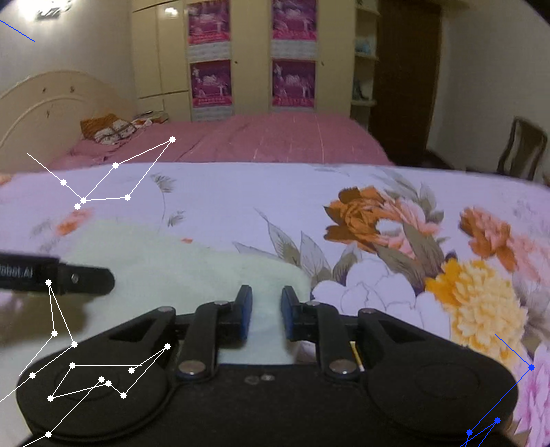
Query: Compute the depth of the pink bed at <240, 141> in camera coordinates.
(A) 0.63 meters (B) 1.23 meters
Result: B
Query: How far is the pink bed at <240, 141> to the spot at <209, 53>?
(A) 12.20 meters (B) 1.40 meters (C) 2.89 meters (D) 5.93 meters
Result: B
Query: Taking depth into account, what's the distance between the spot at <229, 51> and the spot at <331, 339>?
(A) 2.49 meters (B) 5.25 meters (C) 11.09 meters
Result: A
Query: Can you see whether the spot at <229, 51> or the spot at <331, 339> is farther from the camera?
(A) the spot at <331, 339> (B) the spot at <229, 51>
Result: B
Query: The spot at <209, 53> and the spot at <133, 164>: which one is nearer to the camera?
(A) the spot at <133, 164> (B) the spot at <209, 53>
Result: A
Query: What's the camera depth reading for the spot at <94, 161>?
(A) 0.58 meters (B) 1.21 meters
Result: B
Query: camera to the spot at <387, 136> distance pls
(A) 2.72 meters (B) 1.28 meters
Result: A
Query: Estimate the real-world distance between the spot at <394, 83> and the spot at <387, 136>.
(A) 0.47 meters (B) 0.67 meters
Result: B
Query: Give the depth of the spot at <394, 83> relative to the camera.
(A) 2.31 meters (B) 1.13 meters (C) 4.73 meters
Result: A
